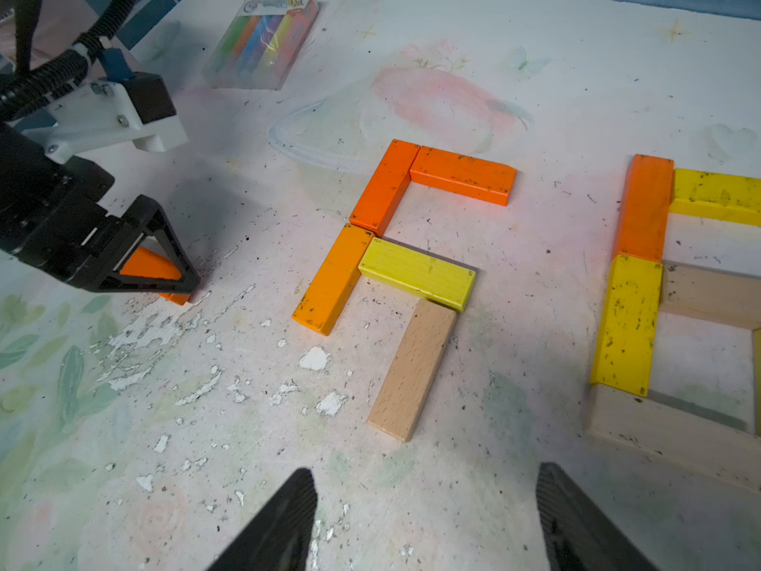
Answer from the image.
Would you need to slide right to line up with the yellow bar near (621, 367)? yes
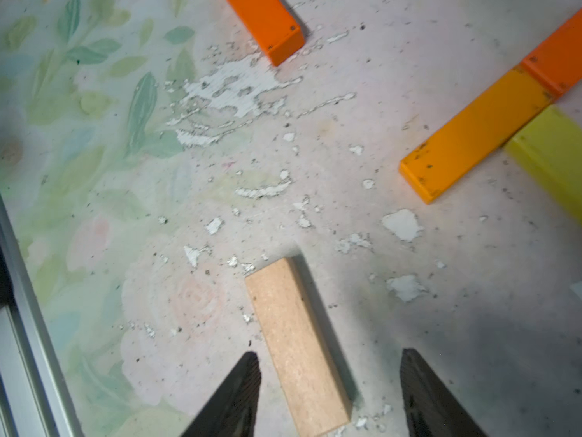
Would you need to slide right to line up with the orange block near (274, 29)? no
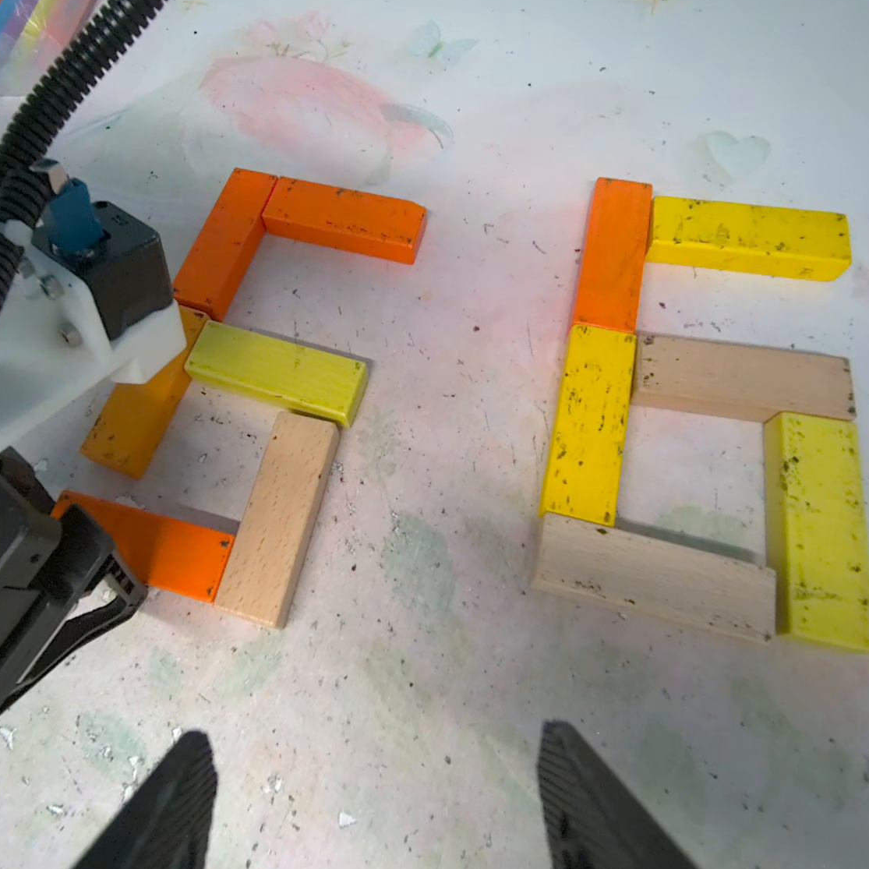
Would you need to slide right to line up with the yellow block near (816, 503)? yes
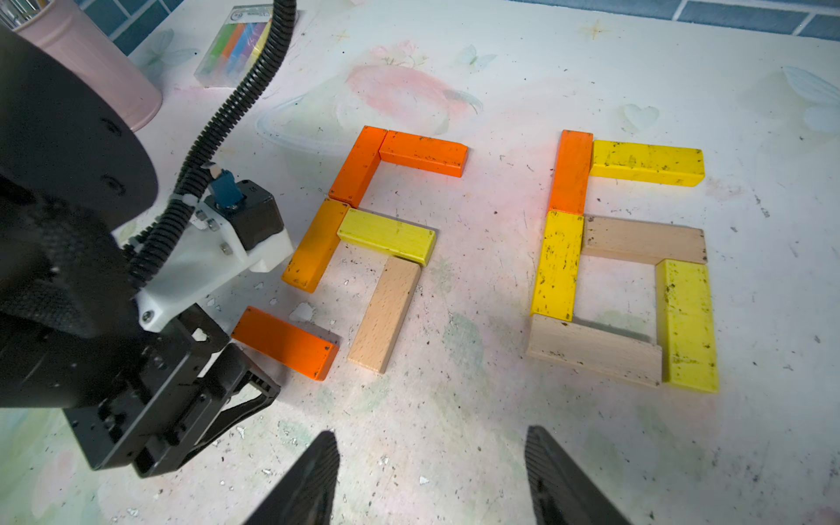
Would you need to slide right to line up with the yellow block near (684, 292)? yes
